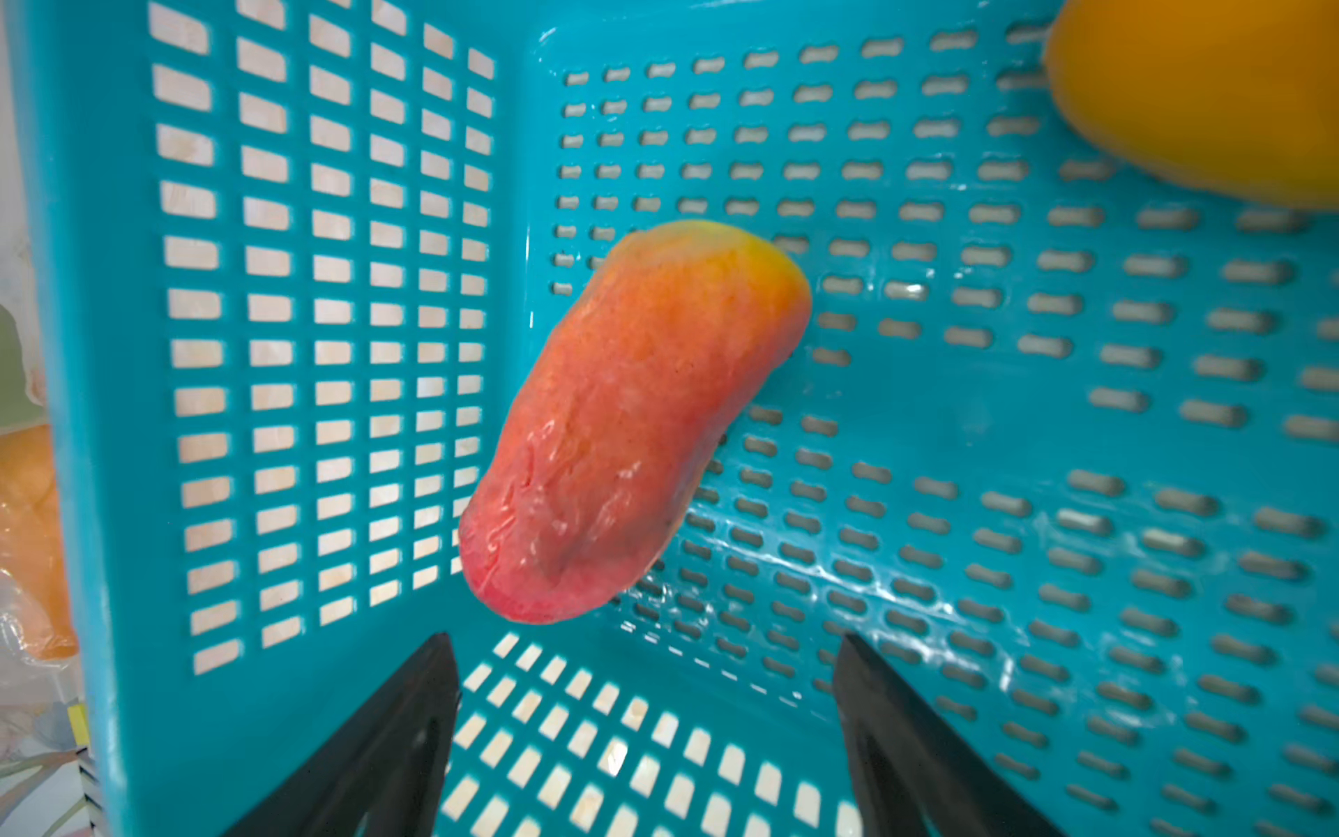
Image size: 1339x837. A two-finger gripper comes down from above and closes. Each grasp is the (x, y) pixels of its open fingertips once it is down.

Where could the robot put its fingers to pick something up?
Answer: [[543, 335], [755, 495]]

